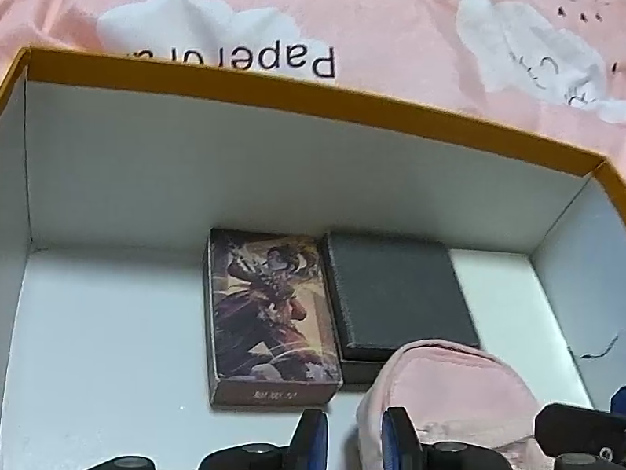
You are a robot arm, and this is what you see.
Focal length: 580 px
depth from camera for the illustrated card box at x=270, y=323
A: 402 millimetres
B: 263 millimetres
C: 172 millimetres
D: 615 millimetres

B

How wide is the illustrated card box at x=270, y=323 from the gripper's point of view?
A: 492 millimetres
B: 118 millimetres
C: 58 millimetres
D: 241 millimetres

C

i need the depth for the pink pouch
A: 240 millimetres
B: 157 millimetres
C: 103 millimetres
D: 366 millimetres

A

